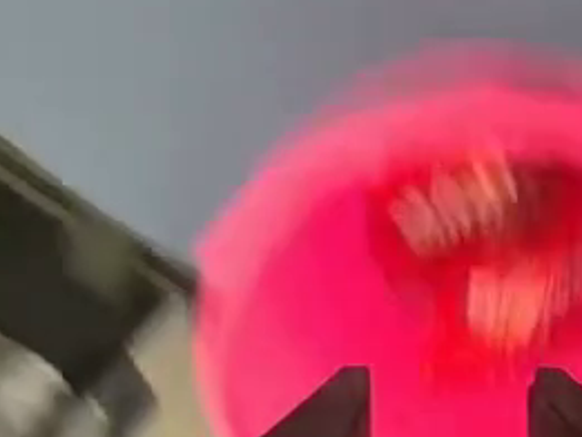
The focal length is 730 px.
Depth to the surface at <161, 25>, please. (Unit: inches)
10.9 inches.
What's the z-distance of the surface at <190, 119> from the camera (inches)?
11.4 inches.
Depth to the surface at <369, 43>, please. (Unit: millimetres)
258 millimetres.
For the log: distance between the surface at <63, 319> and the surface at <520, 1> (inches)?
9.6 inches.
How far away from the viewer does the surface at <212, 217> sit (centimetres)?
30.5 centimetres.
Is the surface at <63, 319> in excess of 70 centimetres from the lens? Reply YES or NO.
NO.
